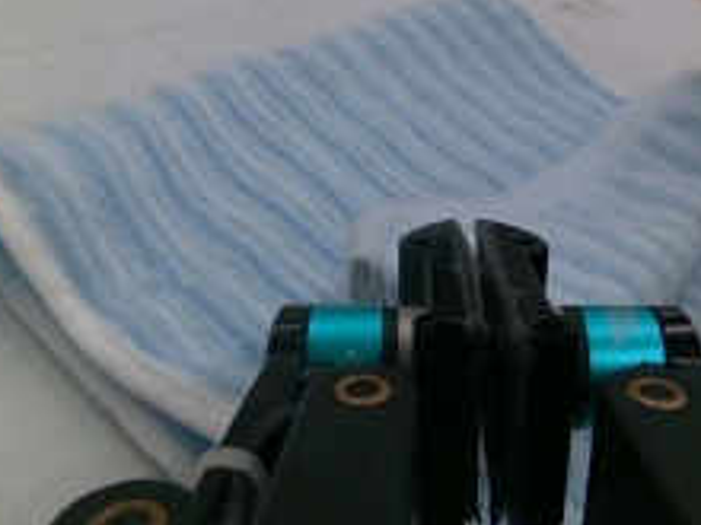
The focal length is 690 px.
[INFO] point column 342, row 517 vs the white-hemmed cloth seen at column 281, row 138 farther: white-hemmed cloth seen at column 281, row 138
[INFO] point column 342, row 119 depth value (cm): 24.9
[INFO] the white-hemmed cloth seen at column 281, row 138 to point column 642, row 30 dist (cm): 28.5
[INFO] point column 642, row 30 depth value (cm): 40.7
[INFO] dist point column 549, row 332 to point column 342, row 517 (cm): 3.4
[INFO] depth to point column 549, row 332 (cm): 7.8
